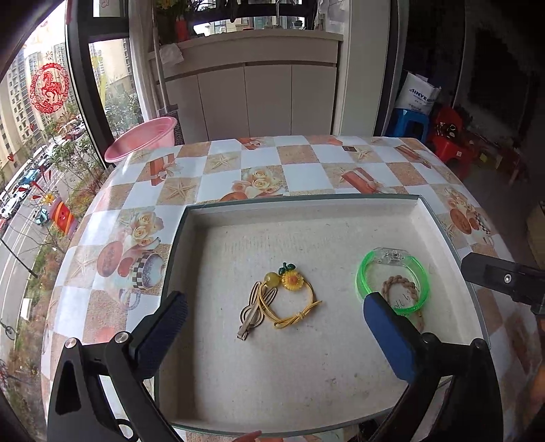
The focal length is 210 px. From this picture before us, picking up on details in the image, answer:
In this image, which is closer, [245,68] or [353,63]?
[353,63]

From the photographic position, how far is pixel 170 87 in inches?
37.45

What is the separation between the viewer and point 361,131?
127.6 centimetres

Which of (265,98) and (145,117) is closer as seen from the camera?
(145,117)

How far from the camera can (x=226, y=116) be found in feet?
4.091

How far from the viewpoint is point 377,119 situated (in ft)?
3.946

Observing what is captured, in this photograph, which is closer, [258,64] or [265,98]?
[258,64]

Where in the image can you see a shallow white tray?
(307, 207)

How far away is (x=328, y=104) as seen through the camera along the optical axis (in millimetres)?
1227

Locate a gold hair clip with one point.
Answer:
(252, 315)

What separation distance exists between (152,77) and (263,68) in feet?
2.298

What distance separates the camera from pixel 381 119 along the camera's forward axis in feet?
3.910

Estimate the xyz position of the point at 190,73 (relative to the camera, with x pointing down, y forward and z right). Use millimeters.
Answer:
(-963, 926, -510)

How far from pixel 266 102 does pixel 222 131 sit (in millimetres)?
384

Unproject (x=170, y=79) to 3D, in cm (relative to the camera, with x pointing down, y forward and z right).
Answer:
(-94.2, 91.7, -63.9)

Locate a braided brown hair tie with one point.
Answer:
(404, 289)

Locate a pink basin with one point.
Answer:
[143,143]

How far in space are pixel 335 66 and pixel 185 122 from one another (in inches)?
41.89

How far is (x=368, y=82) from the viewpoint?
949 mm

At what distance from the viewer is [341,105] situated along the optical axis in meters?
1.129

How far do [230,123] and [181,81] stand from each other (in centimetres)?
47.3

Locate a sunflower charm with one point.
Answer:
[293,299]
